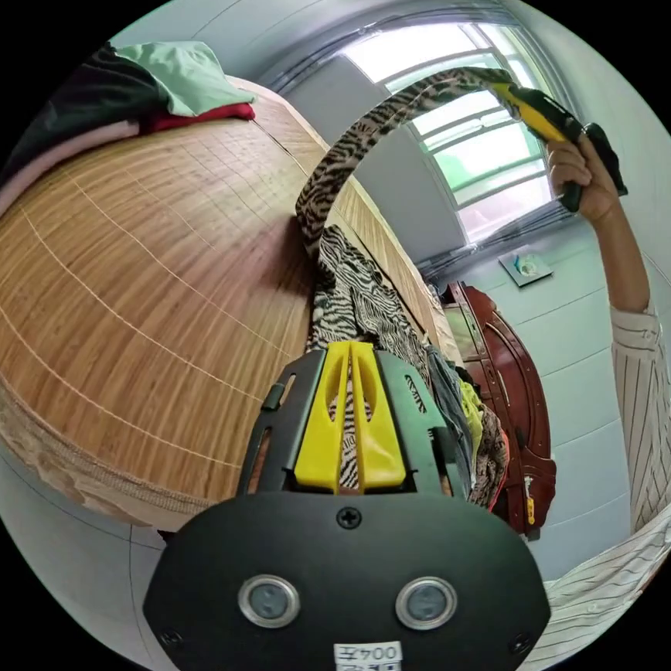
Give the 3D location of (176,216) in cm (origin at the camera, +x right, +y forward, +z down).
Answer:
(-21.2, 22.5, -16.0)

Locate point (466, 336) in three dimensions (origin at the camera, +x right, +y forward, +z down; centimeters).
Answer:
(132.8, 198.1, -0.5)

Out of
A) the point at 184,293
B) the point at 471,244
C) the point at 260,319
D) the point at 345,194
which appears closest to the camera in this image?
the point at 184,293

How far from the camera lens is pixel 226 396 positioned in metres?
0.21

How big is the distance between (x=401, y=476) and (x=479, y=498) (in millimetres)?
1164

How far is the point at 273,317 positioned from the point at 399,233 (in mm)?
2785

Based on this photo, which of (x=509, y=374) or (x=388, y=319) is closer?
(x=388, y=319)

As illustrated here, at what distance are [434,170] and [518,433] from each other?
9.054 ft

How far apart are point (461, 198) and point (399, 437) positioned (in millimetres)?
3175

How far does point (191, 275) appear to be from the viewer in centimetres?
22.5

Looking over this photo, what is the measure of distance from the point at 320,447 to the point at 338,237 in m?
0.58

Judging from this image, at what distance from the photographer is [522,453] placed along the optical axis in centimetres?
115.1

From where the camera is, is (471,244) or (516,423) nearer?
(516,423)

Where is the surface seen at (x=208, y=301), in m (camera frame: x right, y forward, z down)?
(-0.150, 0.235, -0.041)

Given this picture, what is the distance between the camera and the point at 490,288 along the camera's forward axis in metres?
2.38

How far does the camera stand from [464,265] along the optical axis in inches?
107.47

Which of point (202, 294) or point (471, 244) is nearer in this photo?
point (202, 294)

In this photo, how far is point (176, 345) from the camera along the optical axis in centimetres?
18.6

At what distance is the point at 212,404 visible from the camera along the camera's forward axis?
0.20m

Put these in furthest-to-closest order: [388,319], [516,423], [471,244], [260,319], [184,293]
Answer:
[471,244], [516,423], [388,319], [260,319], [184,293]

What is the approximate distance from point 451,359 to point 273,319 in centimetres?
166.9

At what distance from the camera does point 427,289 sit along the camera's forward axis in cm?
220.3

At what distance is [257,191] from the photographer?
0.39 meters
